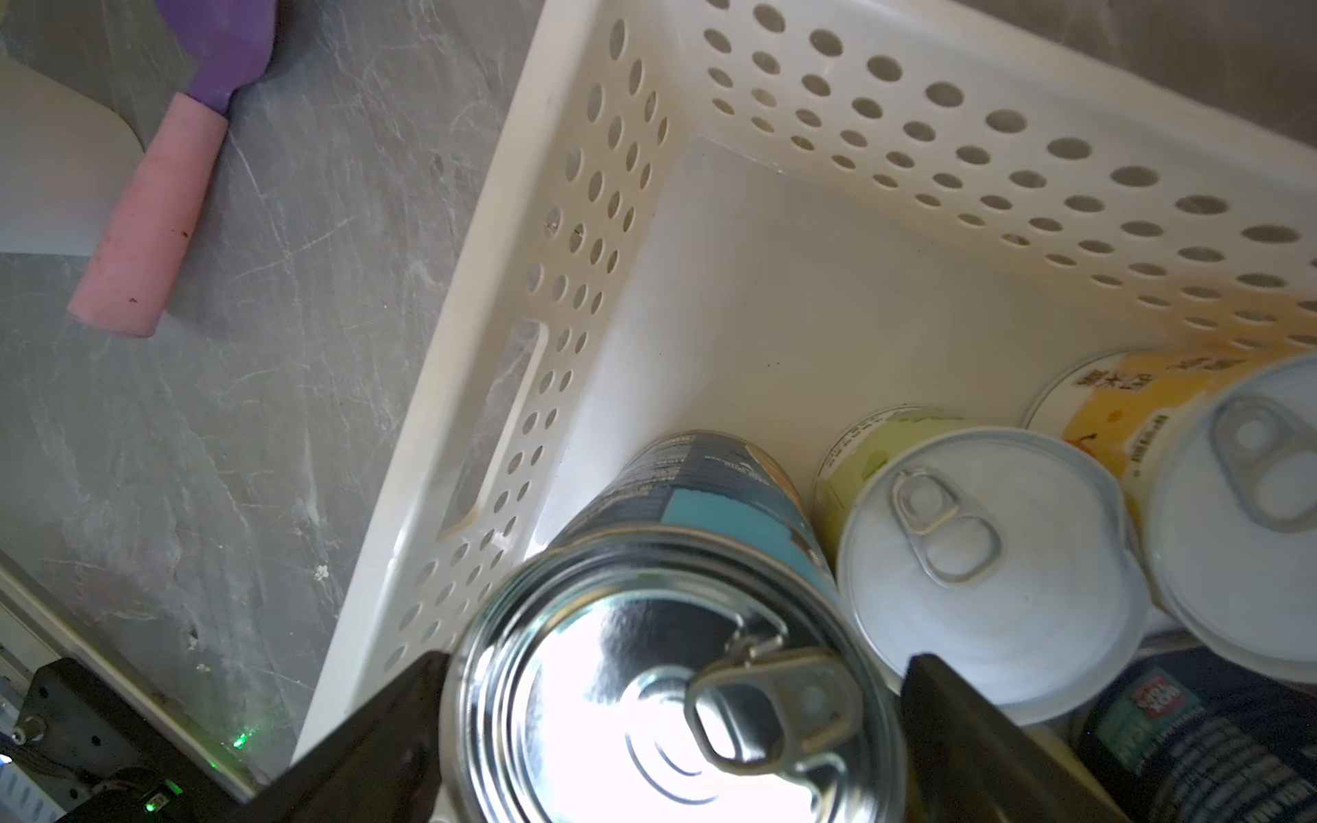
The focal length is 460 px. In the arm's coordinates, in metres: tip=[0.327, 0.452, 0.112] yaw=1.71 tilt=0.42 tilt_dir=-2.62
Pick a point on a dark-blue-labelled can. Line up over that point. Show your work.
Dark-blue-labelled can: at (654, 685)
Spot straight below the gripper: (673, 678)
Gap right in the image ≈ 0.000 m
Gap up in the image ≈ 0.010 m
Image right, in the arm's axes = (cos(yaw), sin(yaw)) = (cos(1.71), sin(1.71)) = (-0.139, 0.990)
Image up, in the arm's axes = (-sin(yaw), cos(yaw)) = (-0.990, -0.139)
Move = gap right × image right + gap up × image up = 0.000 × (-0.139, 0.990) + 0.010 × (-0.990, -0.139) = (-0.010, -0.001) m
Target = tip + move = (0.327, 0.452) + (-0.010, -0.001) = (0.317, 0.451) m
Distance to move = √((-0.010)² + (-0.001)²) = 0.010 m
Lined up to begin with (within 0.02 m)? 0.010 < 0.02, so yes
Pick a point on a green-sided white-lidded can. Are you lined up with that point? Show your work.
Green-sided white-lidded can: at (990, 569)
Spot straight below the gripper: (673, 678)
Gap right in the image ≈ 0.079 m
Gap up in the image ≈ 0.010 m
Image right, in the arm's axes = (cos(yaw), sin(yaw)) = (cos(1.71), sin(1.71)) = (-0.139, 0.990)
Image up, in the arm's axes = (-sin(yaw), cos(yaw)) = (-0.990, -0.139)
Move = gap right × image right + gap up × image up = 0.079 × (-0.139, 0.990) + 0.010 × (-0.990, -0.139) = (-0.021, 0.077) m
Target = tip + move = (0.327, 0.452) + (-0.021, 0.077) = (0.306, 0.529) m
Distance to move = √((-0.021)² + 0.077²) = 0.080 m
Lined up (within 0.02 m)? 0.080 ≥ 0.02, so no
